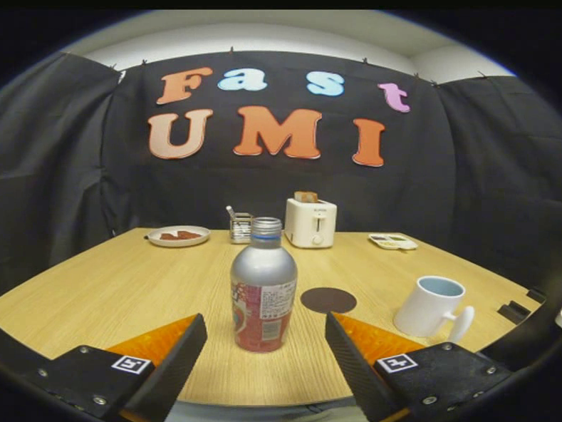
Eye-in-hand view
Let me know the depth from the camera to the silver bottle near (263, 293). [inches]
7.6in
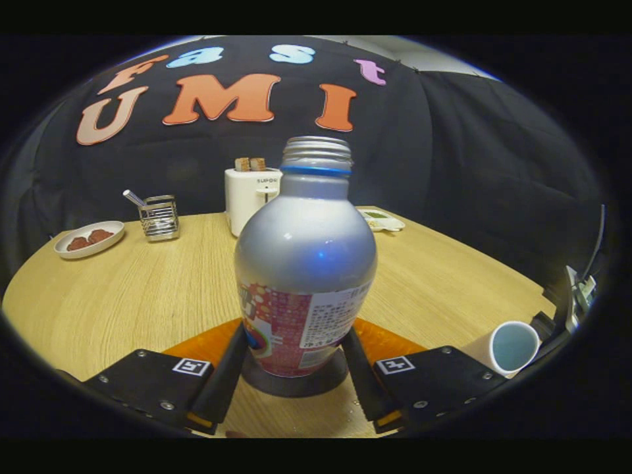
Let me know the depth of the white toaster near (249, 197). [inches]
14.5in
